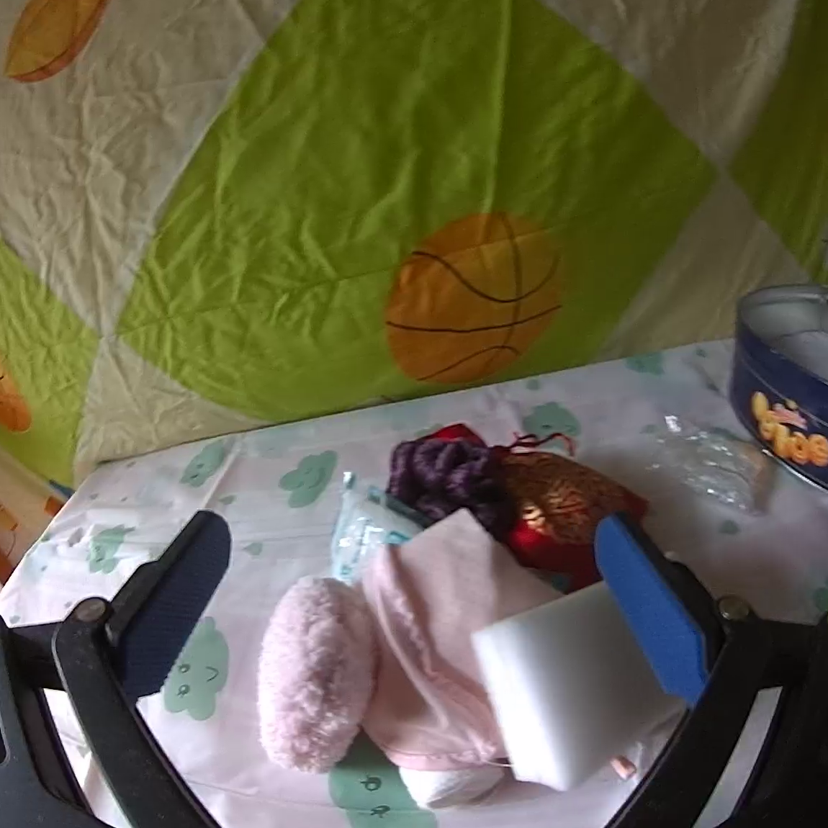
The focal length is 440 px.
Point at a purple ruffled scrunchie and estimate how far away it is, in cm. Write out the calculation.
Location: (438, 477)
Opposite edges: (391, 463), (510, 498)
Span in the image = sqrt((510 - 391)**2 + (498 - 463)**2) = 124 px
Actual span ~ 5.9 cm
Depth = focal length * actual span / span in the image = 440 * 5.9 / 124 = 20.9 cm
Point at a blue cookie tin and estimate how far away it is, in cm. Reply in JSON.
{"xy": [777, 335], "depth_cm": 32.9}
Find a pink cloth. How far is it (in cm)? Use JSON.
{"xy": [446, 585], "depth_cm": 14.5}
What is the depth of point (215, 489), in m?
0.339
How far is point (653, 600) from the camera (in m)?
0.075
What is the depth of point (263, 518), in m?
0.294
